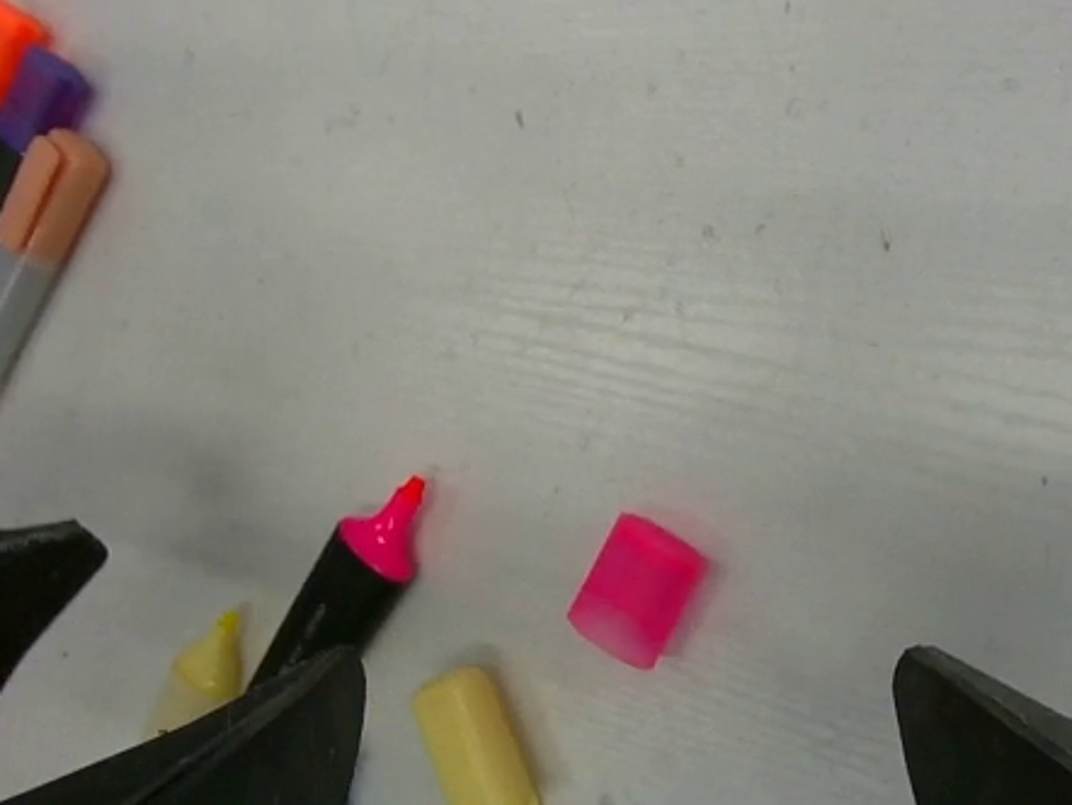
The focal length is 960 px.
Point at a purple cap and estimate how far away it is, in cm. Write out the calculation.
Pixel: (52, 93)
Edges: (20, 152), (65, 61)
Size in the image = √((65 - 20)² + (152 - 61)²) = 102 px
True size ≈ 3.5 cm
Depth = focal length × true size / size in the image = 960 × 3.5 / 102 = 32.9 cm
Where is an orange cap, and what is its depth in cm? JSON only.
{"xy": [3, 30], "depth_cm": 33.0}
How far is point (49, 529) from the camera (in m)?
0.20
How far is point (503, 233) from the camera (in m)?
0.26
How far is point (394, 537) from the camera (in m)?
0.26
